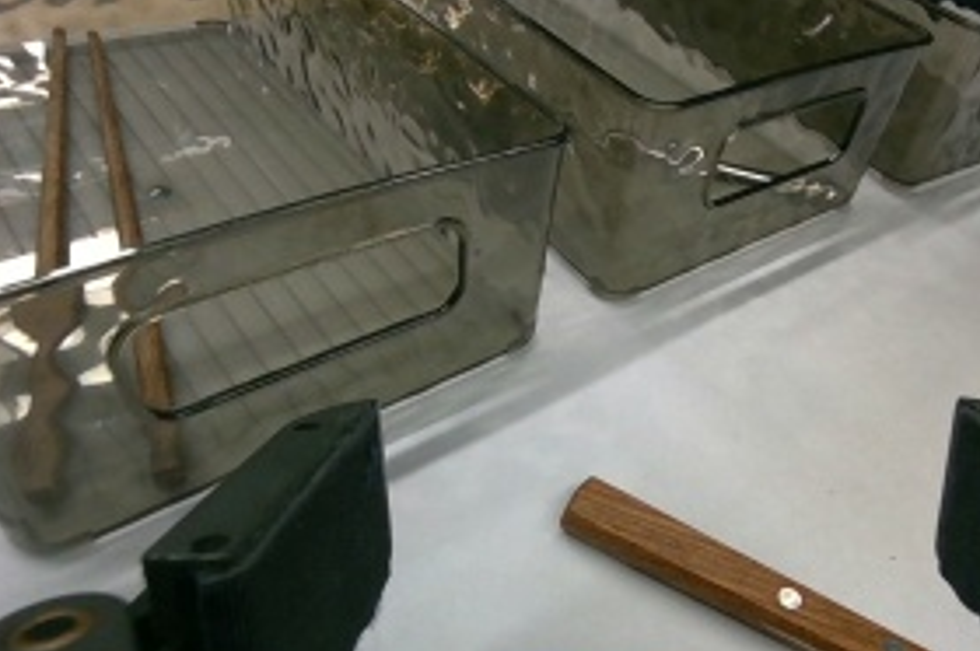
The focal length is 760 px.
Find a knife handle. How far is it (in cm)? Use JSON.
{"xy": [614, 519], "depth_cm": 20.0}
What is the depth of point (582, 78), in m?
0.229
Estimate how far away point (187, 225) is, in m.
0.262
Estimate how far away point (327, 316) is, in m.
0.242
